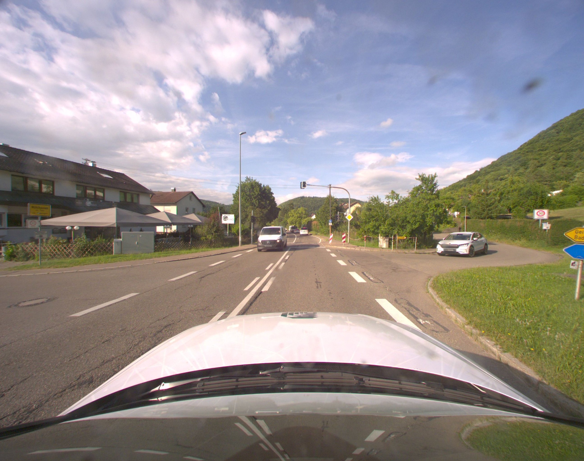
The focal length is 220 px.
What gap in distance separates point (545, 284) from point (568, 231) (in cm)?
1821

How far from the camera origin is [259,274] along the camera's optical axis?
773 centimetres

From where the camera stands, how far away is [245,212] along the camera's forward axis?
47.1 metres

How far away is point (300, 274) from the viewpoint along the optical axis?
24.3 feet

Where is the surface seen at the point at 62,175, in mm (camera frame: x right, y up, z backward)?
(-24657, 5652, -23054)

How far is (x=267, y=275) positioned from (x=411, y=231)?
1496 centimetres

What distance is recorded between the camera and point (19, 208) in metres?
19.7

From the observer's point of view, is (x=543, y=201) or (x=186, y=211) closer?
(x=543, y=201)

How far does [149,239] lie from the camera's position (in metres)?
15.7

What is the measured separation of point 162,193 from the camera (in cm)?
4608

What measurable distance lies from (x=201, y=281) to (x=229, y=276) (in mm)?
868

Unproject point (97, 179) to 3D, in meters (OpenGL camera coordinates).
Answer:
(-24.42, 6.06, -26.92)

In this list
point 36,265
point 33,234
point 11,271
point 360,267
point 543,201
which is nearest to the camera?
point 360,267

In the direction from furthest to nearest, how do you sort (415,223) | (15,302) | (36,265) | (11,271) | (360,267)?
(415,223)
(36,265)
(11,271)
(360,267)
(15,302)

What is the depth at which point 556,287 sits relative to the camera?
5.94 metres

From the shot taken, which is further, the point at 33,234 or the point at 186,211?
the point at 186,211

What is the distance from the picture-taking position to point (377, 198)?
1946 cm

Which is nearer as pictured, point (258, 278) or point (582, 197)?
point (258, 278)

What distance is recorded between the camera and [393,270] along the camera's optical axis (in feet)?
26.8

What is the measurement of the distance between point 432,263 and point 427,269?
2.05 metres

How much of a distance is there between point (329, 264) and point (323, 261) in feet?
3.56

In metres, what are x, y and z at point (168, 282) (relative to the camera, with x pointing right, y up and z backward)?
(-4.13, -1.69, -7.06)

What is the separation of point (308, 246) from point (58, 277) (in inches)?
588
